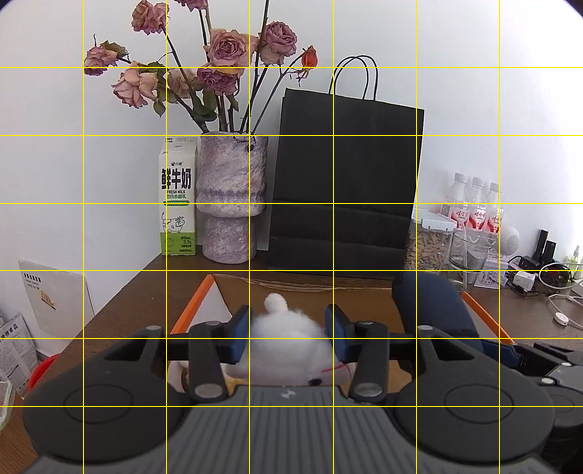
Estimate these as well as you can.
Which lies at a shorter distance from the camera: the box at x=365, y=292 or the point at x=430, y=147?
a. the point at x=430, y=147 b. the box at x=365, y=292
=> b. the box at x=365, y=292
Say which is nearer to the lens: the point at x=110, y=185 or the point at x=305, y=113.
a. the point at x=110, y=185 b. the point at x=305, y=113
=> b. the point at x=305, y=113
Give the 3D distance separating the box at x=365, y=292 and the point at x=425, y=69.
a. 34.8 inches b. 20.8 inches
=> b. 20.8 inches
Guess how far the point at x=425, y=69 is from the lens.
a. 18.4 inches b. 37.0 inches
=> a. 18.4 inches
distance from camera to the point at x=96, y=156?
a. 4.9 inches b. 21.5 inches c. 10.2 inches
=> b. 21.5 inches
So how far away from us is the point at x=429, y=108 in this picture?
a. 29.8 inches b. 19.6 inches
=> b. 19.6 inches
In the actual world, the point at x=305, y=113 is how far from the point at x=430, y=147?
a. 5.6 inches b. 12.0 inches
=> b. 12.0 inches
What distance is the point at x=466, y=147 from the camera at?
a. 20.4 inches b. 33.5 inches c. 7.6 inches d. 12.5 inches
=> a. 20.4 inches
